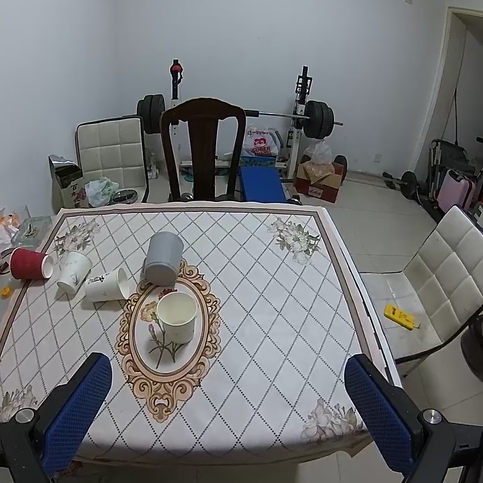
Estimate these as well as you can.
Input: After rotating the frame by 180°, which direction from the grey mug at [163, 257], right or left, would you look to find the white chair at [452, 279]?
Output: left
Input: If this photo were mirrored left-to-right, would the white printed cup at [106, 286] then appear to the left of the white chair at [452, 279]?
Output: no
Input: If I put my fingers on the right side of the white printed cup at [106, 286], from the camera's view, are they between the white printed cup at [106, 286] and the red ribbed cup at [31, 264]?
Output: no
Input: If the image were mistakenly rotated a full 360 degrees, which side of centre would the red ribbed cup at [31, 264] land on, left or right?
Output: left
